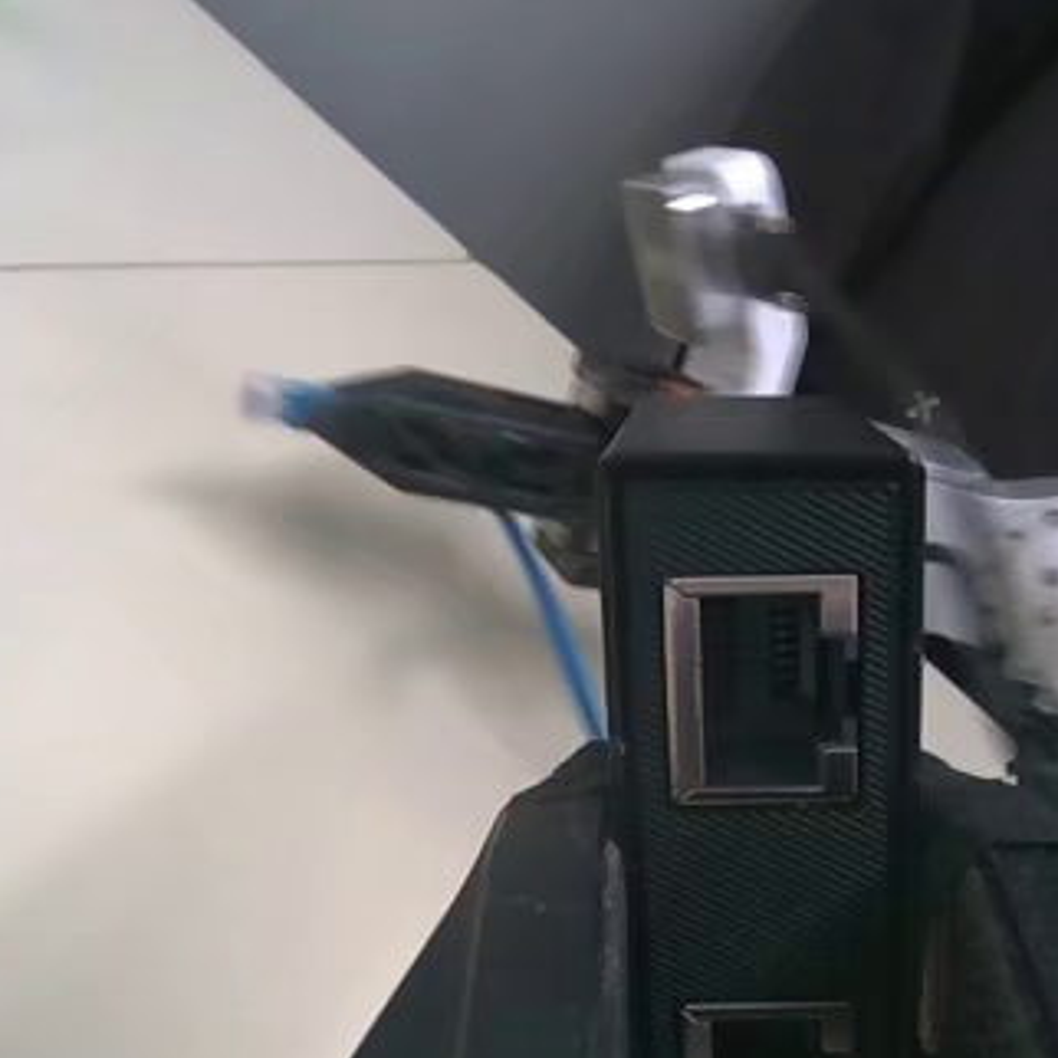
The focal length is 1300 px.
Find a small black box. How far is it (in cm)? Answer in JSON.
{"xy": [757, 517], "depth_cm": 8.3}
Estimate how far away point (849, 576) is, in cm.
8.3
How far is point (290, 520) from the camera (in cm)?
35.5
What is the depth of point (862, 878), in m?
0.084
